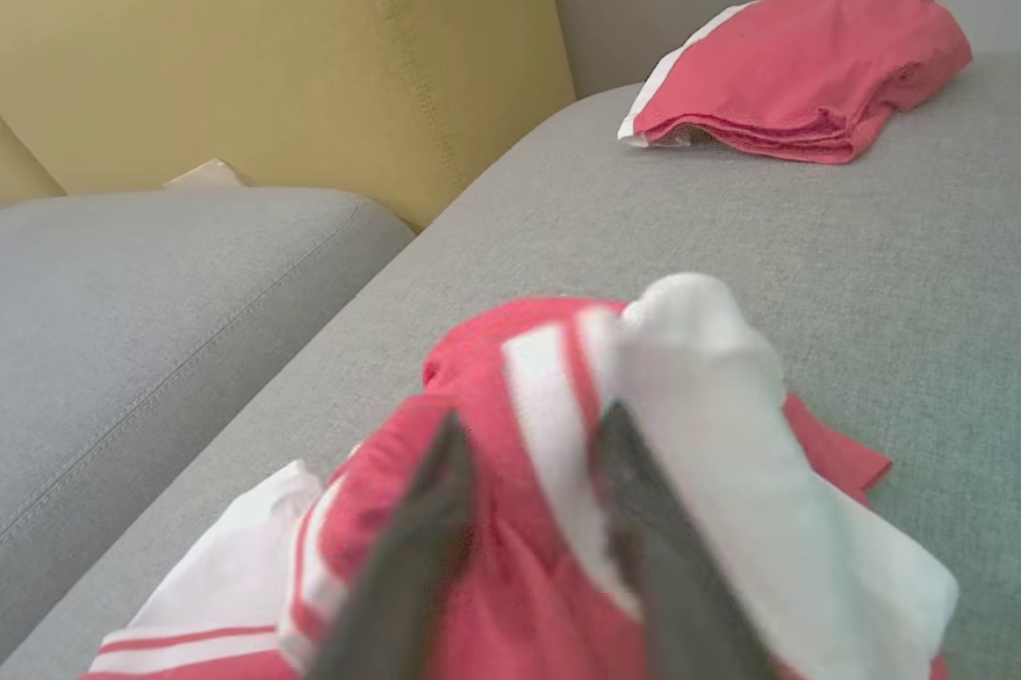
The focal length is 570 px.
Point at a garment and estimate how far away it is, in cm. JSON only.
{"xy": [790, 79], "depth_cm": 34.1}
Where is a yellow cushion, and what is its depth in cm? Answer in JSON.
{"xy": [325, 53], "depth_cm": 56.6}
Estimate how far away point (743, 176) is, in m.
0.33
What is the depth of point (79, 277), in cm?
58.4
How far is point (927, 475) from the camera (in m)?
0.17
